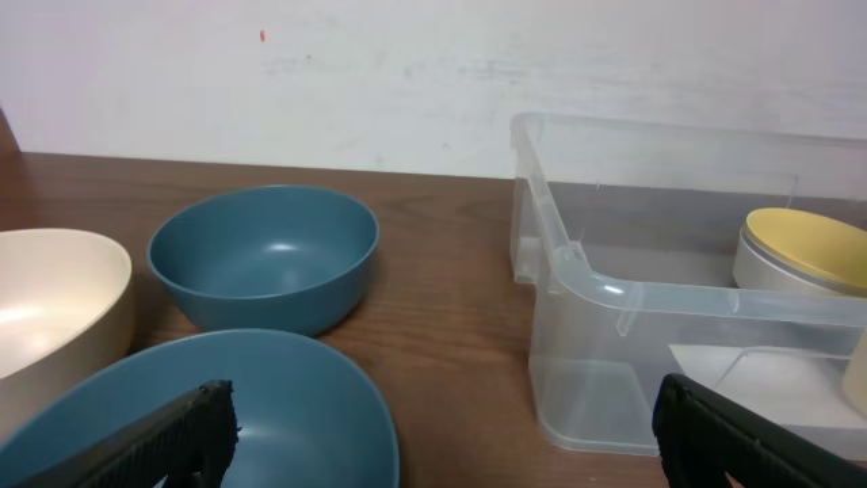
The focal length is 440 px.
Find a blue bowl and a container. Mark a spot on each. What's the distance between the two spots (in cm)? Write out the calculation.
Blue bowl: at (260, 255), depth ≈ 40.1 cm
Container: at (640, 191), depth ≈ 43.9 cm
Gap across the image ≈ 37.0 cm
Depth gap = 43.9 - 40.1 = 3.8 cm
Straight-line distance = √(gap across the image² + depth gap²) = √(37.0² + 3.8²) = 37.2 cm
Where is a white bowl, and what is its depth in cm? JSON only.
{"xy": [64, 266], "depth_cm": 33.3}
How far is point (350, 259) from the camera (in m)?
0.388
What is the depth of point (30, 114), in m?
0.573
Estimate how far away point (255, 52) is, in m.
0.526
